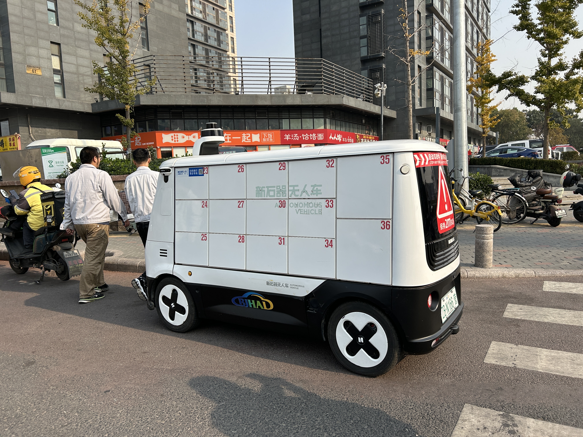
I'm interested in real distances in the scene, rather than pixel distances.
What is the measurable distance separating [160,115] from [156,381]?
2667 centimetres

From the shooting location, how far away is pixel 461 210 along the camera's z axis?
9.94 m

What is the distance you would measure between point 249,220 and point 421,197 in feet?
5.09

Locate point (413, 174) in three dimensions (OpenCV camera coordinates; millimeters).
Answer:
(906, -328, 3135)

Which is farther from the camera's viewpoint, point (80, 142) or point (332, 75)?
point (332, 75)

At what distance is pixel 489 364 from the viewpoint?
3.53m

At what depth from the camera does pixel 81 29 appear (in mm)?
30453

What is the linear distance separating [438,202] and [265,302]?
1.75 meters

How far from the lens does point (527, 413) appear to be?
2787 mm

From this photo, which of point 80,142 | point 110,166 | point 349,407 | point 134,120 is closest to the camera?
point 349,407

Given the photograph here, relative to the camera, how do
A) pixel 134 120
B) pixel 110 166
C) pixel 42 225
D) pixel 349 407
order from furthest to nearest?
pixel 134 120 → pixel 110 166 → pixel 42 225 → pixel 349 407

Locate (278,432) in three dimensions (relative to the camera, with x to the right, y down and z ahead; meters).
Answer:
(-0.09, 1.36, 2.68)

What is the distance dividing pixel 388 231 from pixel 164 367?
2.27 metres

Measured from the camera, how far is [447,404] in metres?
2.94

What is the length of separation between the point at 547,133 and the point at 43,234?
22.8 m

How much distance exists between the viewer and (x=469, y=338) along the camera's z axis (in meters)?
4.09

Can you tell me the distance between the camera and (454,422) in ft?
8.96

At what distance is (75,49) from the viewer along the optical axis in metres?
30.2

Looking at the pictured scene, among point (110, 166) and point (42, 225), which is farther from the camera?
point (110, 166)

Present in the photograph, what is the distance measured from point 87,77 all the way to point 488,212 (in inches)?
1195

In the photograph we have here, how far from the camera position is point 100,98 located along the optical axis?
101 ft

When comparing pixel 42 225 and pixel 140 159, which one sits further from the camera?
pixel 42 225

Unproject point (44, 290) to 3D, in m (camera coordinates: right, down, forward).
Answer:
(-3.85, 1.13, 6.57)
